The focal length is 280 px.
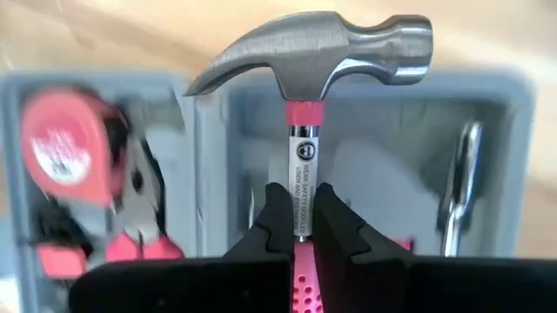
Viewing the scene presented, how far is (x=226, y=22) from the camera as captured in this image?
0.140 metres

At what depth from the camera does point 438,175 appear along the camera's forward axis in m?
0.129

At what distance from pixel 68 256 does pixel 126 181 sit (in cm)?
7.1

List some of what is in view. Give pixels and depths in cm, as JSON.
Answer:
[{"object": "hammer", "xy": [304, 52], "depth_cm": 8.0}, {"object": "case", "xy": [513, 113], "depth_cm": 11.8}]

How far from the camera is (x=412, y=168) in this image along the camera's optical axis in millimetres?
131

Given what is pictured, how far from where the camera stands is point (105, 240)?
17.7 centimetres

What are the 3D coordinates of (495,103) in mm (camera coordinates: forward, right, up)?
(119, 93, 23)

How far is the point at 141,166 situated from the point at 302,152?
0.372ft

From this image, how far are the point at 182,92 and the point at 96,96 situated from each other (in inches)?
2.22

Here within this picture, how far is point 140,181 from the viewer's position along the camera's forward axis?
0.540 feet

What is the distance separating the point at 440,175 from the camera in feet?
0.421

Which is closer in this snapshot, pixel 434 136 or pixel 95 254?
pixel 434 136

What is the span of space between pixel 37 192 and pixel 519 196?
0.894ft

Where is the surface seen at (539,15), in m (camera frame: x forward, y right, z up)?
(0.113, 0.105, 0.057)

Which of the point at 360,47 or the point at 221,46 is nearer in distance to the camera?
the point at 360,47

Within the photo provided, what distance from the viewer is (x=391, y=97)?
0.129 m

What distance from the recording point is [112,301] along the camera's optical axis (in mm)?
37

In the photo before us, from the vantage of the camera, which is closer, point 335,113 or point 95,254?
point 335,113
